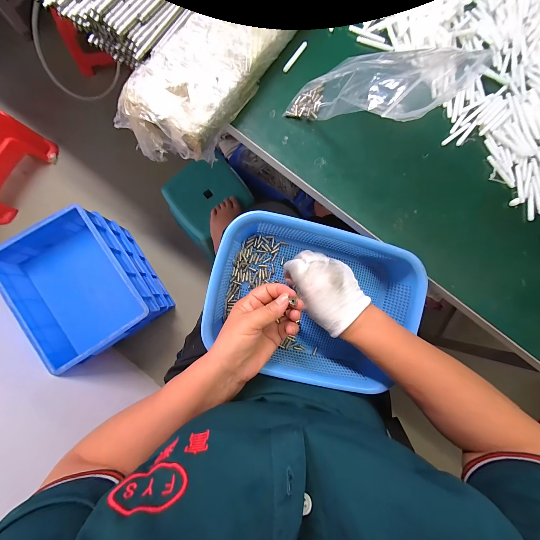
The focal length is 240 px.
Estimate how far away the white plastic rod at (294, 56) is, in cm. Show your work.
Opposite edges: (307, 41), (283, 72)
Real size ≈ 5.8 cm
Size in pixels = √((307 − 283)² + (72 − 41)²) = 39 px
Depth = focal length × real size ÷ size in pixels = 240 × 5.8 ÷ 39 = 35.7 cm
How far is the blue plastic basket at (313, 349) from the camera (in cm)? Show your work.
Opposite edges: (210, 278), (418, 331)
Real size ≈ 31.7 cm
Size in pixels = √((418 − 210)² + (331 − 278)²) = 215 px
Depth = focal length × real size ÷ size in pixels = 240 × 31.7 ÷ 215 = 35.4 cm
